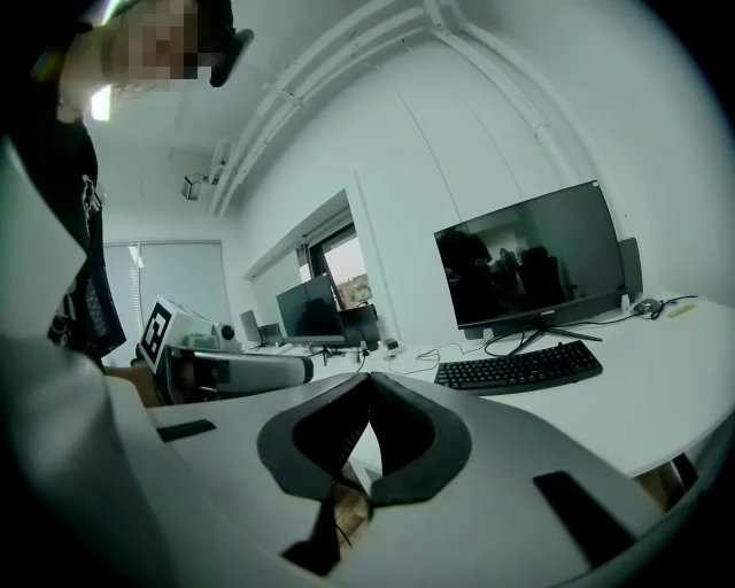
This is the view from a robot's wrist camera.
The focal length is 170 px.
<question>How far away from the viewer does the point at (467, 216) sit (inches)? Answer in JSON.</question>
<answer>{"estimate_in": 28.3}</answer>
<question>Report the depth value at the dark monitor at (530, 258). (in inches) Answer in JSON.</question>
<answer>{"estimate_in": 16.9}</answer>
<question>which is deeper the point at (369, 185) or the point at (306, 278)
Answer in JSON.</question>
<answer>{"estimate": "point at (306, 278)"}</answer>
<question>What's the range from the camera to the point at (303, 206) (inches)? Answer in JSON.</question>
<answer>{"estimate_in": 52.7}</answer>
